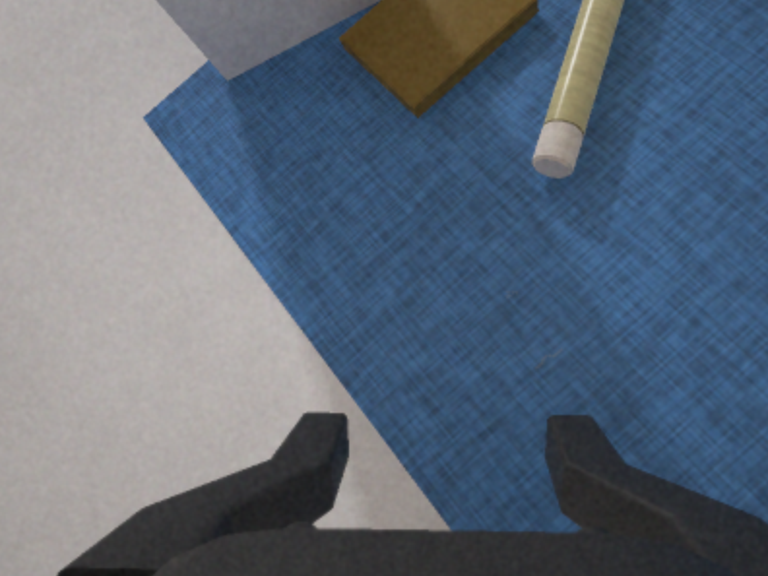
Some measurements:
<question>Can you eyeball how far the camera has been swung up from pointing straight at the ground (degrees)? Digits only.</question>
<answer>26</answer>
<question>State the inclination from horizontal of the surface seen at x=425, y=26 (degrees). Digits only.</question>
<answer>0</answer>
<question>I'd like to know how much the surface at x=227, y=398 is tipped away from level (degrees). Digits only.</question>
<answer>0</answer>
